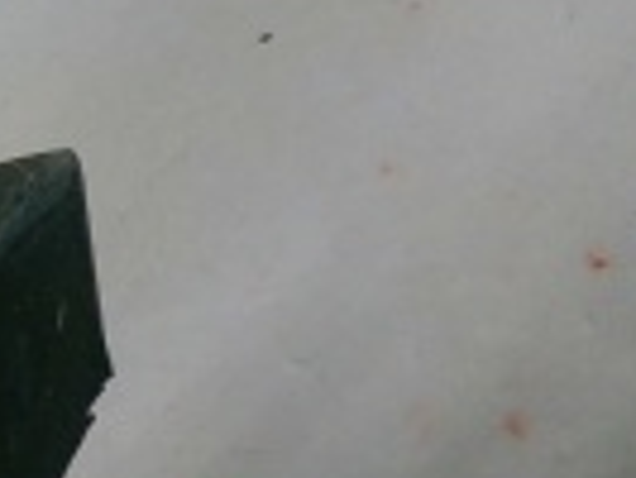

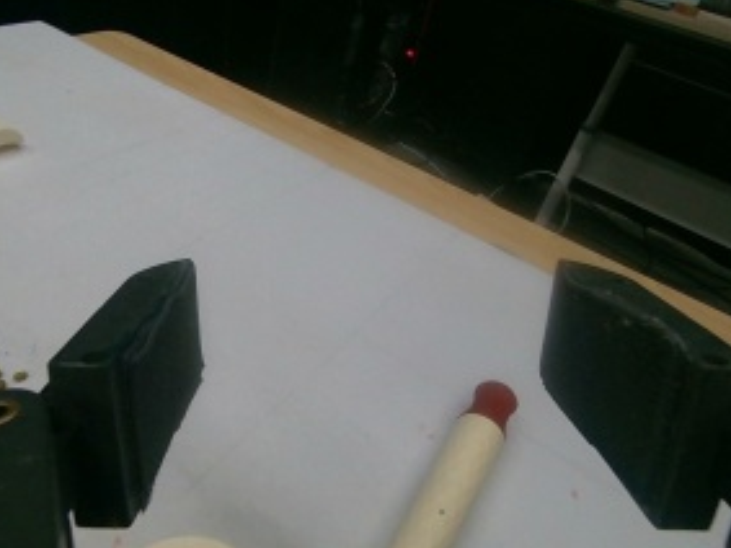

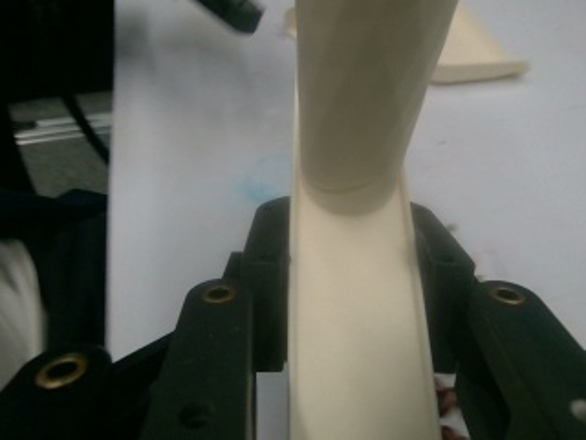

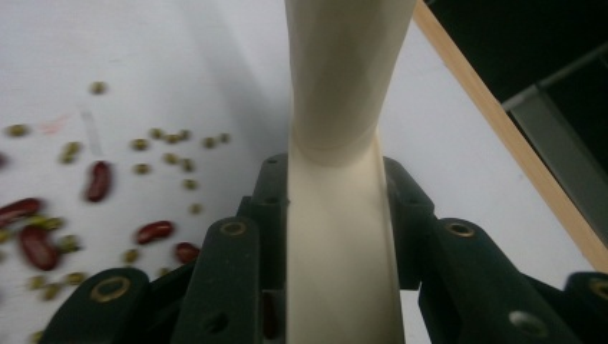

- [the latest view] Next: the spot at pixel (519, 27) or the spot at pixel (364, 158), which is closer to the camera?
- The spot at pixel (364, 158)
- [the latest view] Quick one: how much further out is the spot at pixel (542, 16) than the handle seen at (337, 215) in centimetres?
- Approximately 115.8 centimetres
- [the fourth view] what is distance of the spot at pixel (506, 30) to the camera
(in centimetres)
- Approximately 134.8 centimetres
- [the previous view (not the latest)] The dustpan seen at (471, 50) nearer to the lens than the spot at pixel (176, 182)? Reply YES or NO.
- NO
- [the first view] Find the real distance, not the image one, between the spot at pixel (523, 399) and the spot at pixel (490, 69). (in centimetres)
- Approximately 6.4 centimetres
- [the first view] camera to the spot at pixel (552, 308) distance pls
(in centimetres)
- Approximately 15.8 centimetres
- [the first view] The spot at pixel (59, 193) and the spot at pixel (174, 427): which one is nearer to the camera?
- The spot at pixel (59, 193)
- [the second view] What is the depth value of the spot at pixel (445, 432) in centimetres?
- Approximately 28.0 centimetres
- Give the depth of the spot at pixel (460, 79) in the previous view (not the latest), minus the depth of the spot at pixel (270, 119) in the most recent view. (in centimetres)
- 14.7 centimetres
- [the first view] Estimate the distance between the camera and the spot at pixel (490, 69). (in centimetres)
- Approximately 18.6 centimetres
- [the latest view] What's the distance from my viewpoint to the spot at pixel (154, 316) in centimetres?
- Approximately 6.2 centimetres
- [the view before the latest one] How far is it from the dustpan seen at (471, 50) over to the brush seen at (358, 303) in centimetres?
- Approximately 33.9 centimetres
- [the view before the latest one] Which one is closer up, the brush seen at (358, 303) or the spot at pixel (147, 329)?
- The brush seen at (358, 303)
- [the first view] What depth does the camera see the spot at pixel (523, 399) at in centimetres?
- Approximately 15.2 centimetres
